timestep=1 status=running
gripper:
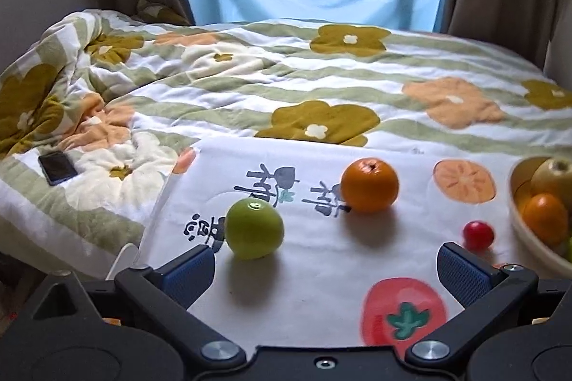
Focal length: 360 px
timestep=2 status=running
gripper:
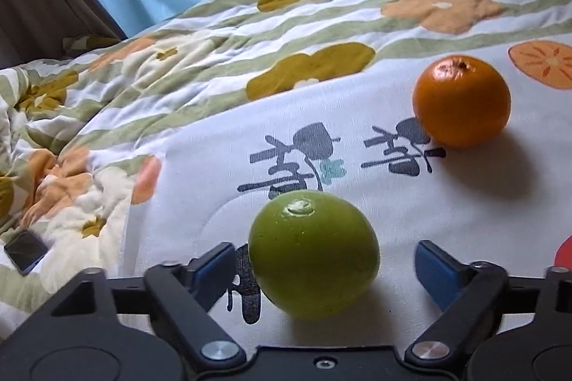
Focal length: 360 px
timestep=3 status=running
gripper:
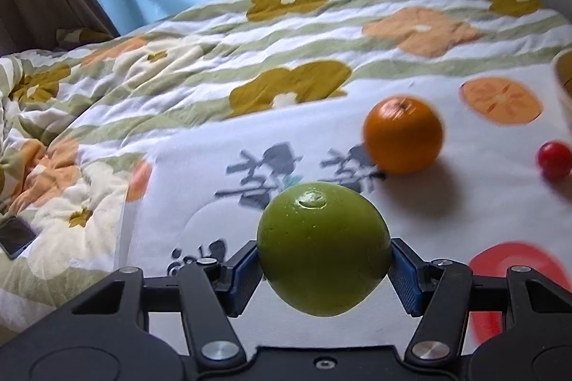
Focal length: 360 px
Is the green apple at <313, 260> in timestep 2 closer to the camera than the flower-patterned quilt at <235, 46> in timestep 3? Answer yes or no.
Yes.

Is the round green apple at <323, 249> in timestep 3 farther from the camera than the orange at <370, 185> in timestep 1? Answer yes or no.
No.

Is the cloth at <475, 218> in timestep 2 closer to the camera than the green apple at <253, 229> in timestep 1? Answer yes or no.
Yes.

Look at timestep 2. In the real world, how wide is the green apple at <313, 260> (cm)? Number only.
5.2

